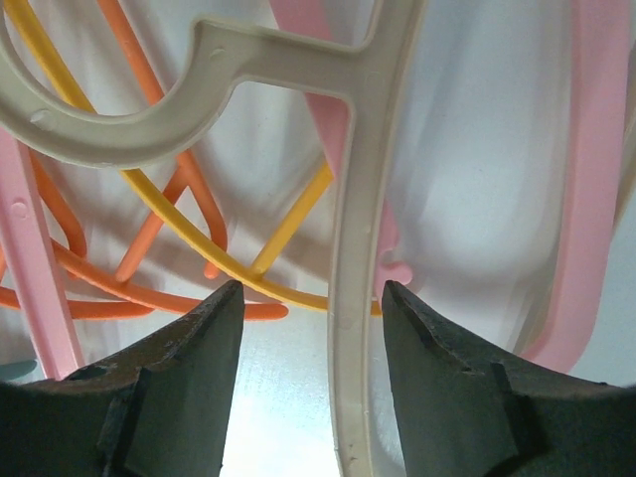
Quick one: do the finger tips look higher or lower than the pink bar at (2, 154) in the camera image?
Lower
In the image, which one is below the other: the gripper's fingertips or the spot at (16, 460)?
The spot at (16, 460)
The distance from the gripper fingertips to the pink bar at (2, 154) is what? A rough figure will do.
Roughly 0.12 m
